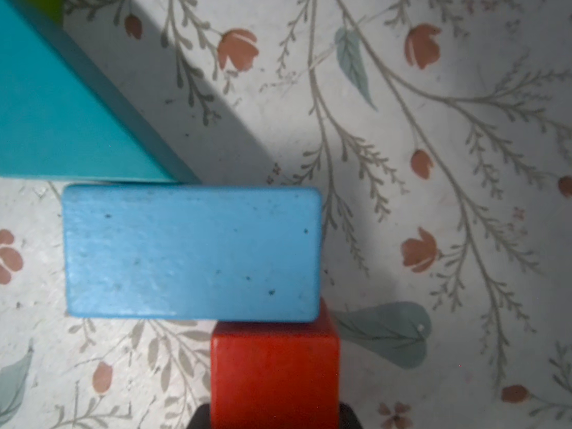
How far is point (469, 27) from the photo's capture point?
0.105 m

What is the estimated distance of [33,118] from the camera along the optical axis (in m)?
0.073

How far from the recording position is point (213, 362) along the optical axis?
7.6 centimetres

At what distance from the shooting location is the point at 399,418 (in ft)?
0.359

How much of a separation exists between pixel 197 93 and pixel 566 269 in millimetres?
123

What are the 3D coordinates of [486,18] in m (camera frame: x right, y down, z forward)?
(0.058, -0.053, 0.105)

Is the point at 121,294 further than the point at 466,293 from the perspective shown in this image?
No

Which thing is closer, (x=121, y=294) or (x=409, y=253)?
(x=121, y=294)

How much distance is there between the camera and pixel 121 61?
10.2 cm

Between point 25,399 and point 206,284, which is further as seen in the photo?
point 25,399

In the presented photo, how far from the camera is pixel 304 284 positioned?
77 millimetres

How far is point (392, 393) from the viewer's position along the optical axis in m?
0.109

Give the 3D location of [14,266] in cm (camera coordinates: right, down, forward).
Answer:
(-8.4, 1.5, 10.4)

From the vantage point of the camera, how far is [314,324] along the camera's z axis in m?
0.082

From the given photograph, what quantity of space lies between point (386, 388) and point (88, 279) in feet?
0.297

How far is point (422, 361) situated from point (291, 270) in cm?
6.1

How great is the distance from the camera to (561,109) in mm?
106

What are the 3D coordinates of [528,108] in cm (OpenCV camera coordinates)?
(7.2, -2.9, 10.6)

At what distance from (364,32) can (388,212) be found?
1.95 inches

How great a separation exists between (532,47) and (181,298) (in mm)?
118

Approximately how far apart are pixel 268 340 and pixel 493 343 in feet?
0.253
